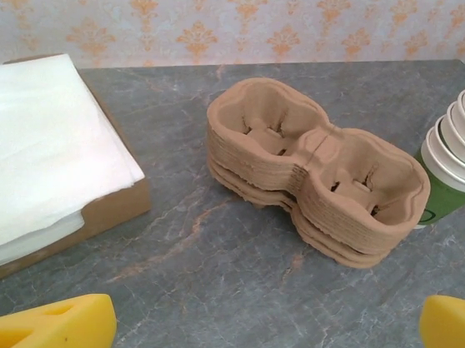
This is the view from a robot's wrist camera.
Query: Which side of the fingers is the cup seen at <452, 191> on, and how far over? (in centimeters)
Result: 19cm to the right, approximately.
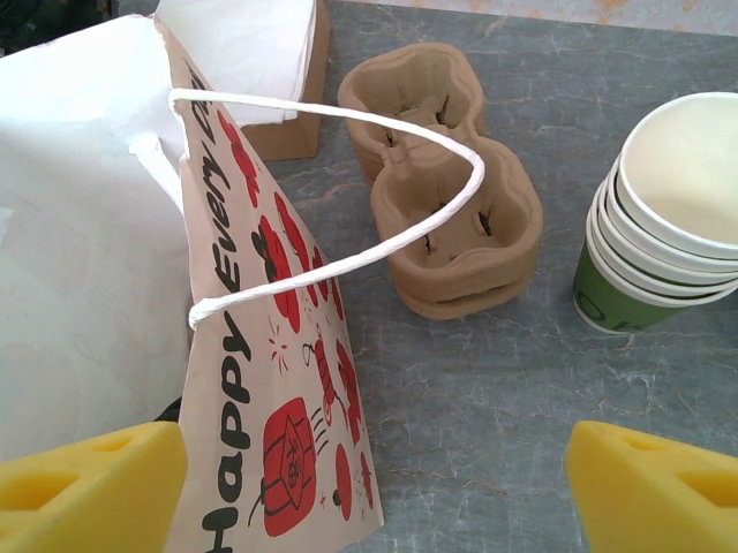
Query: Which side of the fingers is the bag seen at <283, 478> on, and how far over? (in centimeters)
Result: 3cm to the left, approximately.
